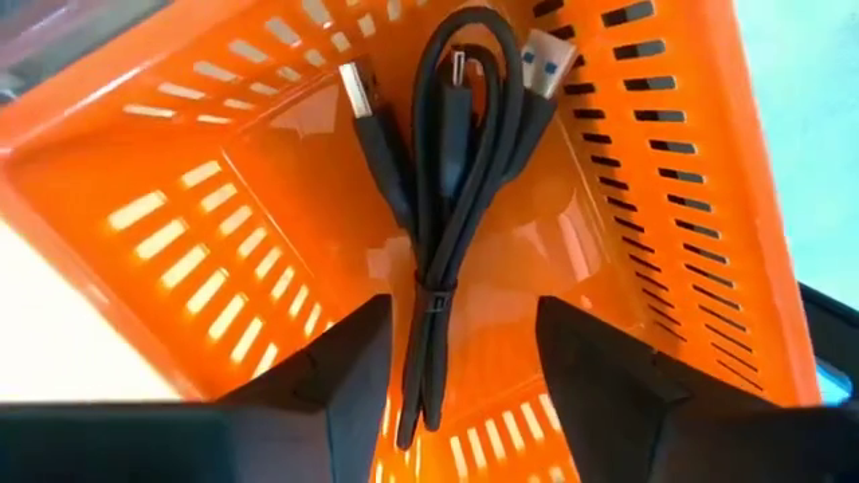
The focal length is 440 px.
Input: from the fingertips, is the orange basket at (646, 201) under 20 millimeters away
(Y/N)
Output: N
